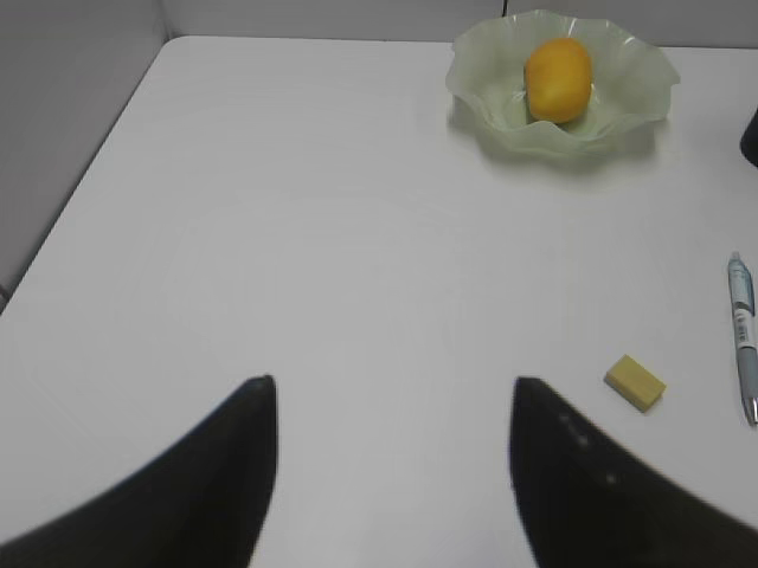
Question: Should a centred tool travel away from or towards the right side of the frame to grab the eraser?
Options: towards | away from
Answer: towards

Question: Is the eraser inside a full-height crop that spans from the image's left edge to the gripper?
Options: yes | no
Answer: no

